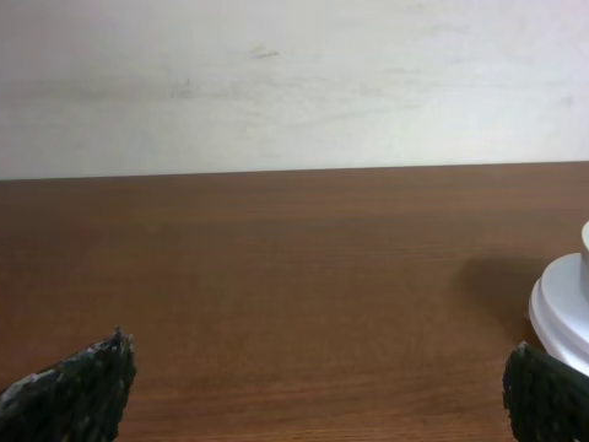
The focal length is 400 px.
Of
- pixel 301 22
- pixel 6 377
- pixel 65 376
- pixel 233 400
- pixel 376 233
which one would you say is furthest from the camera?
pixel 301 22

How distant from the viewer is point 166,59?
56.4cm

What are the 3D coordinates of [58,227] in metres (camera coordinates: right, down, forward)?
(-0.290, 0.008, 0.512)

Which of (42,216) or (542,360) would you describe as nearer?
(542,360)

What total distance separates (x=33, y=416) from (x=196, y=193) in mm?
522

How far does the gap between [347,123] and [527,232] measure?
0.962 ft

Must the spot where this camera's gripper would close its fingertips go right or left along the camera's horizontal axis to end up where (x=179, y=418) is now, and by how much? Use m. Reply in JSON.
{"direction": "left", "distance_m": 0.084}

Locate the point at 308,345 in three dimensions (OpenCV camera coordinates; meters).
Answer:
(0.012, 0.101, 0.322)

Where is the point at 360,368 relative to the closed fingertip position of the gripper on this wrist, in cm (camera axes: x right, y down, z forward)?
(4.4, 7.8, 20.4)

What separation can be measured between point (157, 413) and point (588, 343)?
0.987 ft

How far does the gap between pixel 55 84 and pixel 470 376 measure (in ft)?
2.076

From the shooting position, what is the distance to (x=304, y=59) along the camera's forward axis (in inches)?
21.93

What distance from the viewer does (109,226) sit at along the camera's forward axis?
1.666 feet

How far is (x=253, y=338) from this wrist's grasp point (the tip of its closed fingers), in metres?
0.251

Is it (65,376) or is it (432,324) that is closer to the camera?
(65,376)

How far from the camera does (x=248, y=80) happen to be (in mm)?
574

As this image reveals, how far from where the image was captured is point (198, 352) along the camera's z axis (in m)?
0.324

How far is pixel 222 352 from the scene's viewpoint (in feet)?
1.058

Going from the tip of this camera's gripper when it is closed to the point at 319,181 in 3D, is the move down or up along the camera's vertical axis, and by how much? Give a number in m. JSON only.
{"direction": "up", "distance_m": 0.093}

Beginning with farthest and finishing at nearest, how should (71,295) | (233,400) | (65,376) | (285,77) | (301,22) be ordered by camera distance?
(285,77), (301,22), (71,295), (233,400), (65,376)

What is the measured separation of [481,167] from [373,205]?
22.3 centimetres

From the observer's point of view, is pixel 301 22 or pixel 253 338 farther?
pixel 301 22

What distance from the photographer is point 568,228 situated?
44.4 cm

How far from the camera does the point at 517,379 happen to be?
0.296 ft

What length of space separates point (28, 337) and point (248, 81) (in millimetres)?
404

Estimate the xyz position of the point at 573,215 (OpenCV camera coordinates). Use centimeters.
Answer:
(35.1, -0.7, 47.1)

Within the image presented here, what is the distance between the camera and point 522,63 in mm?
547
